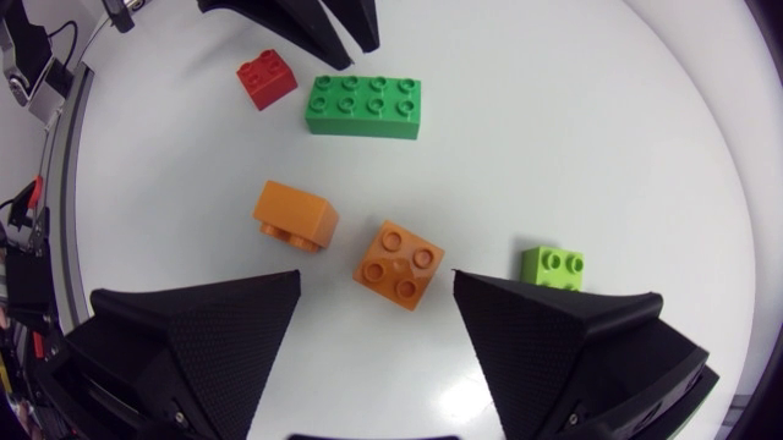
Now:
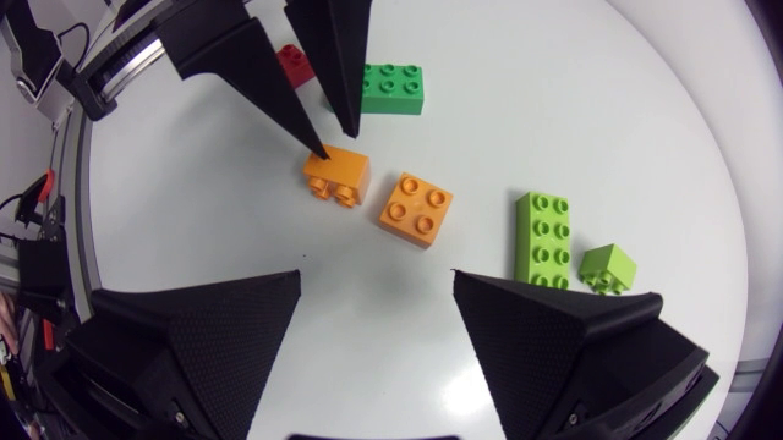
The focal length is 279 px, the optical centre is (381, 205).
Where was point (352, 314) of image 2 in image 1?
[322, 371]
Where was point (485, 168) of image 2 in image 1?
[489, 210]
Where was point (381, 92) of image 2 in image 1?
[367, 113]
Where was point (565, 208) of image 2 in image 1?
[580, 267]
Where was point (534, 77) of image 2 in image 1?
[555, 94]
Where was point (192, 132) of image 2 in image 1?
[166, 148]
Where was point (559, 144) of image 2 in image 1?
[580, 179]
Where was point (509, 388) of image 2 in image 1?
on the gripper
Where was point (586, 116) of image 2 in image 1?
[612, 143]
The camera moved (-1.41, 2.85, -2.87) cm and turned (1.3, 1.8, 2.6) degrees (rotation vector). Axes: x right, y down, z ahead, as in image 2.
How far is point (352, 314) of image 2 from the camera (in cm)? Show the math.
Same point in image 1: (322, 371)
Lens distortion: too large to triangulate
Depth by eye: about 15.1 cm
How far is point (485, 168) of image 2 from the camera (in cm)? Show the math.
Same point in image 1: (489, 210)
Lens distortion: small
Without the rotation = (489, 210) rotated by (-1.3, -1.8, -2.6) degrees = (479, 212)
Parallax in y = 212 - 168 = 44 px
Pixels from centre = 212 - 205 = 7 px
Depth = (focal length * move down - pixels from centre * move ahead) / parallax = (279 * 2.85 - 7 * (-2.87)) / 44 = (795.15 - (-20.09)) / 44 = 815.24 / 44 = 18.5 cm
